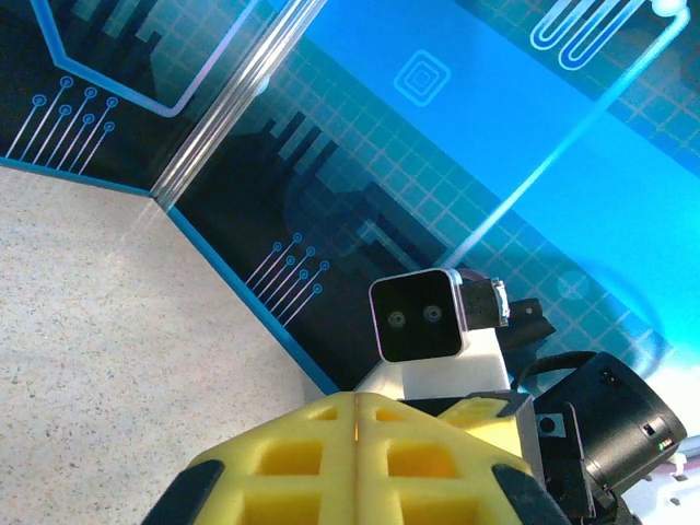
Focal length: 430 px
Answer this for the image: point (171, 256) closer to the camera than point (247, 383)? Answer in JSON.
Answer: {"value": false}
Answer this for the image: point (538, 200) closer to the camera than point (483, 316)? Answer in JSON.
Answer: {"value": false}
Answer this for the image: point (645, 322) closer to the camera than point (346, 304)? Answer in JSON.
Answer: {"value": true}
